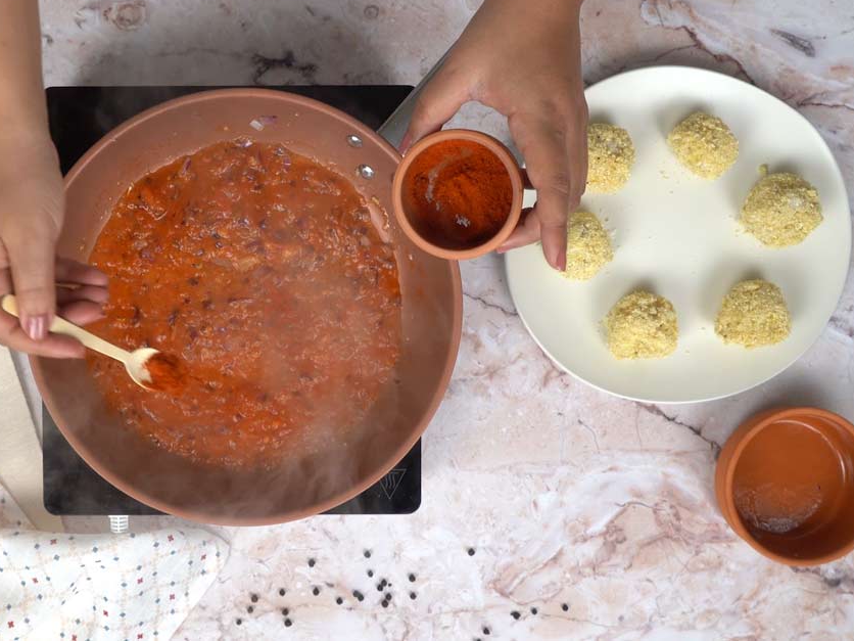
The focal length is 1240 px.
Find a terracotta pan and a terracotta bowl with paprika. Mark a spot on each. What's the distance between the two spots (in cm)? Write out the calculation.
Terracotta pan: pixel (417, 313), depth ≈ 86.8 cm
Terracotta bowl with paprika: pixel (458, 193), depth ≈ 74.1 cm
Difference in the image plane ≈ 7.4 cm
Depth difference = 86.8 − 74.1 = 12.7 cm
Distance = √(difference in the image plane² + depth difference²) = √(7.4² + 12.7²) = 14.7 cm
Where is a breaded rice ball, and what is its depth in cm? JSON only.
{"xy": [704, 145], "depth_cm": 89.2}
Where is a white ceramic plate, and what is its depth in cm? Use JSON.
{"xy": [691, 243], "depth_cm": 92.2}
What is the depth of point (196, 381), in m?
0.87
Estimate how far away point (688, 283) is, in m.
0.92
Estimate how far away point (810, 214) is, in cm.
88.5
